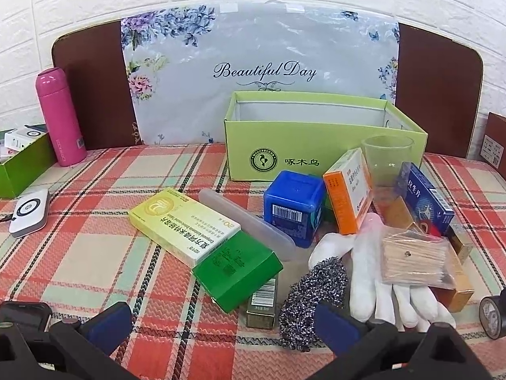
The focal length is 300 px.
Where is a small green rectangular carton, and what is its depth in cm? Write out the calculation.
Position in the image: (242, 265)
Edge pixels: (208, 293), (264, 246)
Span in the image = √((264 - 208)² + (293 - 246)²) = 73 px
Real span ≈ 6.0 cm
Depth = focal length · real span / span in the image = 300 · 6.0 / 73 = 24.7 cm
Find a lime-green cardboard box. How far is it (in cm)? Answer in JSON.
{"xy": [297, 131], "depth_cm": 34.8}
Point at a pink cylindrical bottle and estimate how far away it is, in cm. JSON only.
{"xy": [51, 85], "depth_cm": 42.3}
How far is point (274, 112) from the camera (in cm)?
48.3
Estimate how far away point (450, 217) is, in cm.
25.2
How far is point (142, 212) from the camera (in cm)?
33.6
